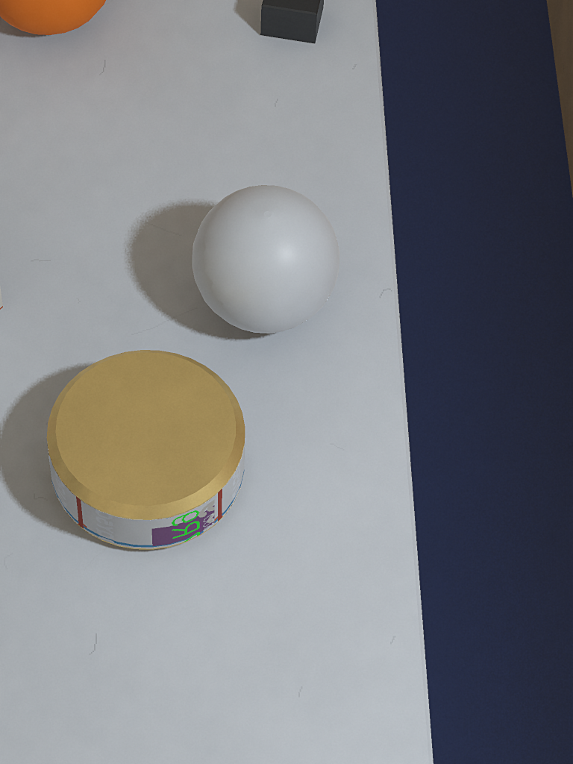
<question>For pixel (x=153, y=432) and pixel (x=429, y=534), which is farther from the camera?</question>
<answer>Pixel (x=429, y=534)</answer>
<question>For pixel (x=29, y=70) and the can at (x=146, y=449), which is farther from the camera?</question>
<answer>Pixel (x=29, y=70)</answer>
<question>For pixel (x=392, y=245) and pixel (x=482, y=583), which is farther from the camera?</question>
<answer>Pixel (x=482, y=583)</answer>
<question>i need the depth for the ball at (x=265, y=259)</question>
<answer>37.1 inches</answer>
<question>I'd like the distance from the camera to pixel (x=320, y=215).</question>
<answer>37.9 inches</answer>
